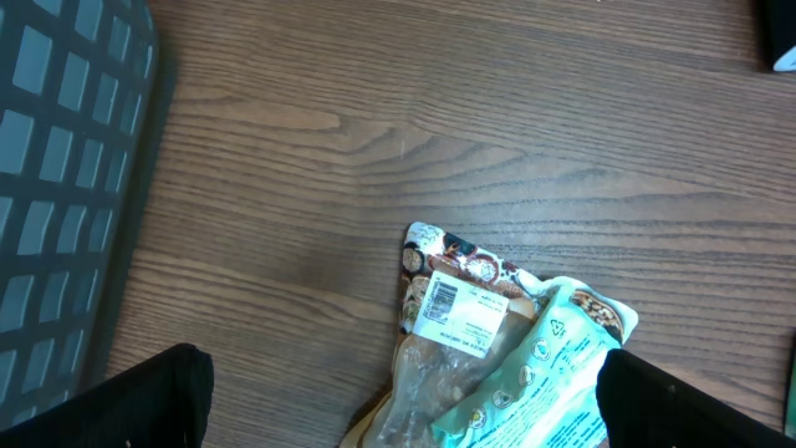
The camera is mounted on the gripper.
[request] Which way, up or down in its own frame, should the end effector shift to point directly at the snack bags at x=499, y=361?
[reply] Down.
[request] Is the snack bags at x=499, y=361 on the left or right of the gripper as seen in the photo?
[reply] Right.
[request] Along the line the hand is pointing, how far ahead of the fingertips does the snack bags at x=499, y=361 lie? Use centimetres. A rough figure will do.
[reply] 11 centimetres.
